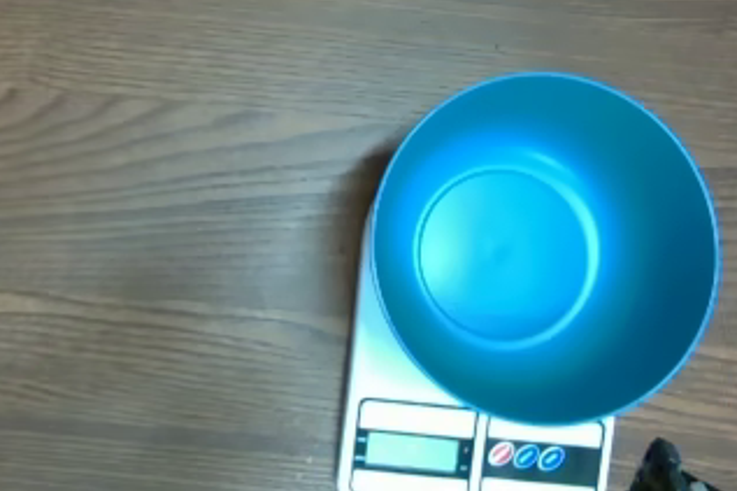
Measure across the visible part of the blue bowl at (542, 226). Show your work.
Real span ≈ 16.7 cm
Edges: (546, 75), (546, 424)
Span in the image = 424 − 75 = 349 px
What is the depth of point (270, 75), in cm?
46.1
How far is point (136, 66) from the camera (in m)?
0.457
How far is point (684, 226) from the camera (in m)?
0.372
